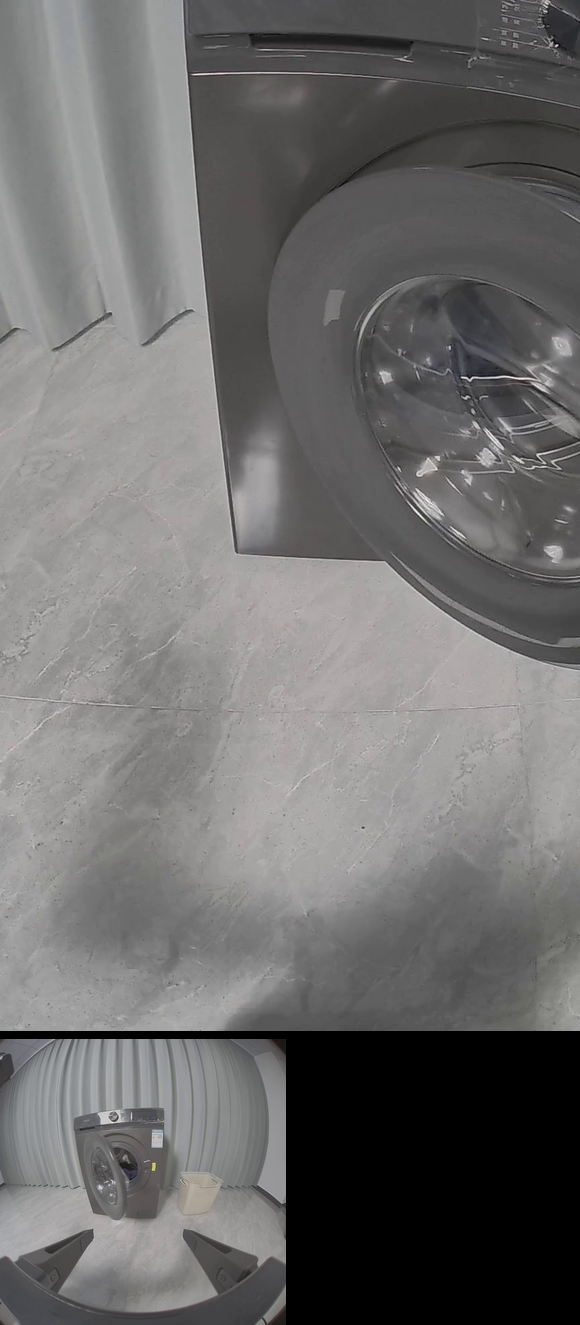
Q: Not the pixel distance, the real one: how far is the laundry basket at pixel [198, 1192] from the washing machine at pixel [143, 1202]? Measure in meters.
A: My estimate is 0.470 m.
Q: Not the pixel distance, the real one: how far is pixel [165, 1217] from pixel [145, 1270]? Measure in meters.
A: My estimate is 0.482 m.
Q: Not the pixel distance, the real one: how far is pixel [214, 1161] from pixel [155, 1123]? Measure in meters.
A: My estimate is 1.134 m.
Q: Not the pixel distance, the real one: how far is pixel [95, 1113] from pixel [135, 1194]? Measure in meters.
A: My estimate is 0.613 m.
Q: What is the depth value of the washing machine at pixel [143, 1202]? Measure in meters.
A: 0.752 m.
Q: what is distance of pixel [135, 1194] to the camera
Measure in meters.
A: Approximately 0.719 m.
Q: From this vantage point, how far off is pixel [165, 1217]? Measure in meters.
A: Around 0.851 m.
